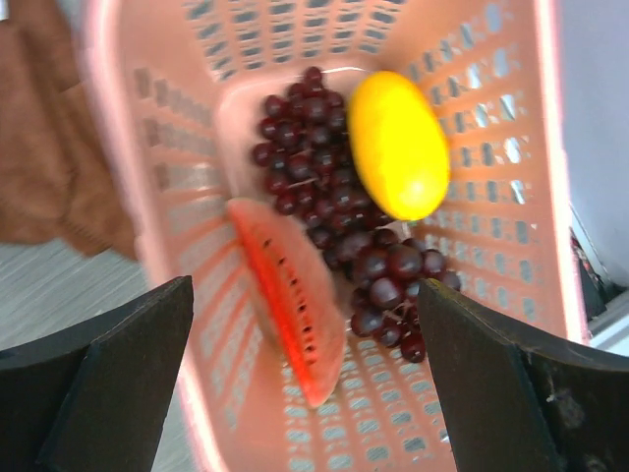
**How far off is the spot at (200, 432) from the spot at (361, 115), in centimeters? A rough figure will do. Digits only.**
20

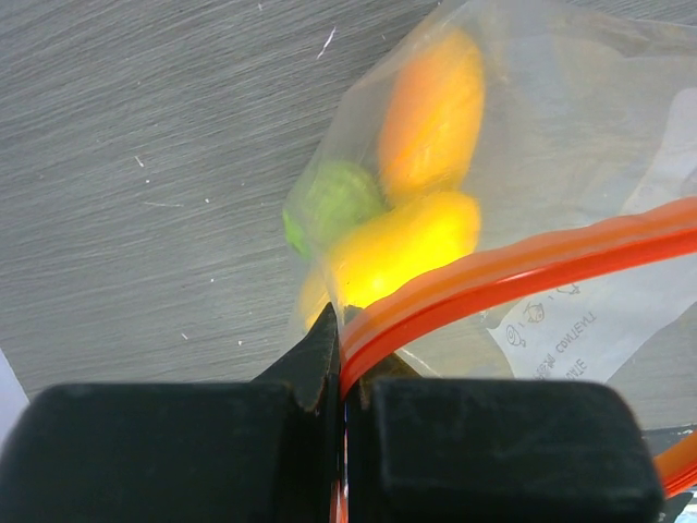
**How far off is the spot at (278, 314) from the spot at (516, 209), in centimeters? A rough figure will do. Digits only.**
22

